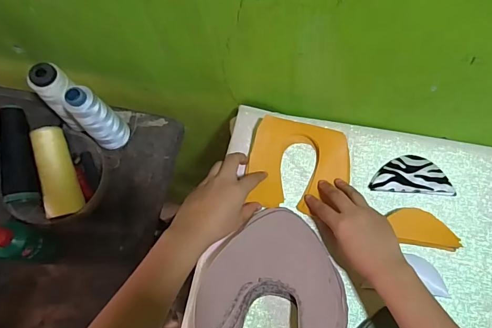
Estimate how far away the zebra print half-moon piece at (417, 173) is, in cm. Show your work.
Endpoints: (368, 185), (456, 191)
Physical span ≈ 12.4 cm
Span in pixels = √((456 - 368)² + (191 - 185)²) = 88 px
Focal length ≈ 380 px
Distance = focal length · physical span / span in pixels = 380 · 12.4 / 88 = 53.5 cm
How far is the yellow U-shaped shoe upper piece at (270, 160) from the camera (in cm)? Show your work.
Endpoints: (246, 167), (350, 167)
Physical span ≈ 14.2 cm
Span in pixels = 350 - 246 = 104 px
Distance = focal length · physical span / span in pixels = 380 · 14.2 / 104 = 51.9 cm
